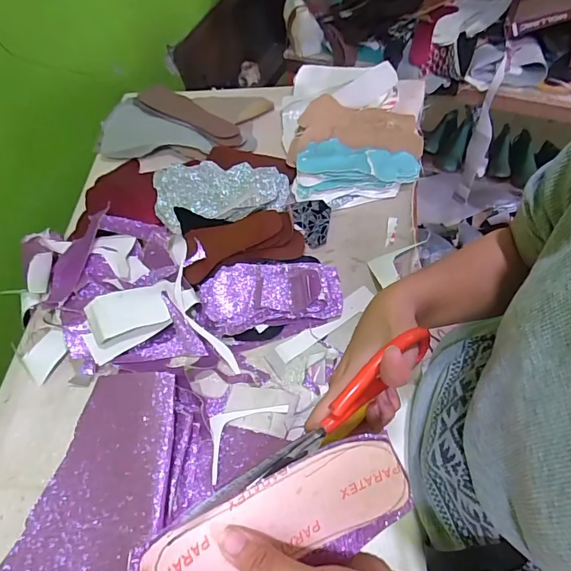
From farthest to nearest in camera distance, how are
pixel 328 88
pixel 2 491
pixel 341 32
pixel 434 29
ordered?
pixel 341 32, pixel 434 29, pixel 328 88, pixel 2 491

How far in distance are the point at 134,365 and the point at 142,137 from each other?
1.512 ft

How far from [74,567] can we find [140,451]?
0.134 meters

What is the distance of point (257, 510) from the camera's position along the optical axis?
0.232 metres

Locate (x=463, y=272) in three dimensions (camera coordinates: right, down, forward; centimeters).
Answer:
(15.9, -1.1, 37.5)

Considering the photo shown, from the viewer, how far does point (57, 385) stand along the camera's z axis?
64.3cm

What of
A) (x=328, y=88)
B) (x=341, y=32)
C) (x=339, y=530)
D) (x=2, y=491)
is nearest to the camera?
(x=339, y=530)

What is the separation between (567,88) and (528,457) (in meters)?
1.034

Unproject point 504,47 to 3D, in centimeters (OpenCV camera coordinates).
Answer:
(50.3, -53.8, 100.3)

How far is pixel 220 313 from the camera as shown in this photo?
633 mm

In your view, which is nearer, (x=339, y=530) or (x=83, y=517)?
(x=339, y=530)

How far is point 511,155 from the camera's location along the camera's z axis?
1.421m

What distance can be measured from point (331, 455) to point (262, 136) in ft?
2.396

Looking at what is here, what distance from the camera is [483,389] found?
1.006 ft

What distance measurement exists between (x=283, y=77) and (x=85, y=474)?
1.689 m

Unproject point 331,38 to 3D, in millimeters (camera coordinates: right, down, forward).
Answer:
(126, -640, 1191)

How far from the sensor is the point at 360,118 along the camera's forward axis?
31.19 inches

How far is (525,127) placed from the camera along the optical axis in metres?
1.339

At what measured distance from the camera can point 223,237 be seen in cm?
68.3

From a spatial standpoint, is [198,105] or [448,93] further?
[448,93]

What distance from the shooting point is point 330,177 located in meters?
0.728

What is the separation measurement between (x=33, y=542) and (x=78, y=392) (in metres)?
0.197

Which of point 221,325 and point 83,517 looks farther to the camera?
point 221,325
